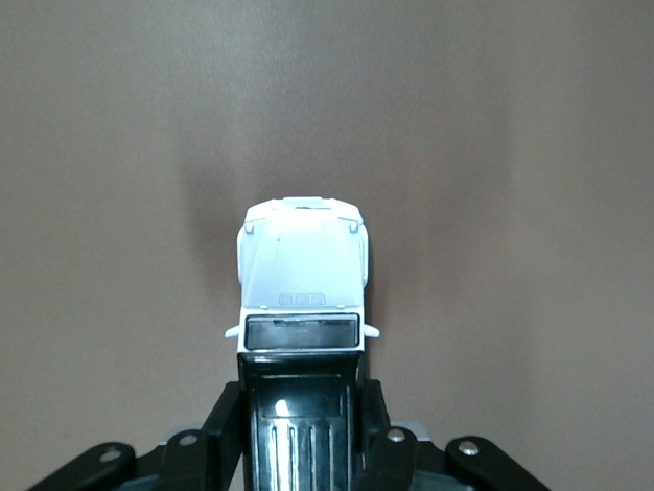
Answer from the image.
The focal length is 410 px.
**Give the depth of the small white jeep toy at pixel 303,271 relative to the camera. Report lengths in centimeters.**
15cm.

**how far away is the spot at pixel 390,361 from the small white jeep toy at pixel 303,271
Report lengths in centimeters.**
7cm.

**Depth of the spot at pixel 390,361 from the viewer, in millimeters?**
187mm.

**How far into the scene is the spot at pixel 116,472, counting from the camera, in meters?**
0.10m.

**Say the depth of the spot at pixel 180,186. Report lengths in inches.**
7in.

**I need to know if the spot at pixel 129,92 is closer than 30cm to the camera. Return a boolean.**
True

